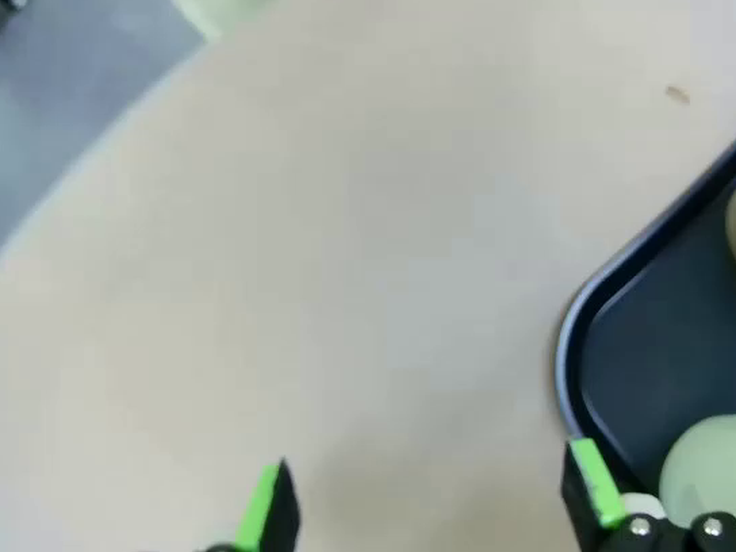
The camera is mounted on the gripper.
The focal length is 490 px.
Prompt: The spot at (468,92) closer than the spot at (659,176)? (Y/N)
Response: N

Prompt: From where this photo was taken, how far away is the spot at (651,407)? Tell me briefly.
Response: The camera is 20.5 cm from the spot at (651,407).

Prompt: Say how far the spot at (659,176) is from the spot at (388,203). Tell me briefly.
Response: Somewhere around 14.7 cm.

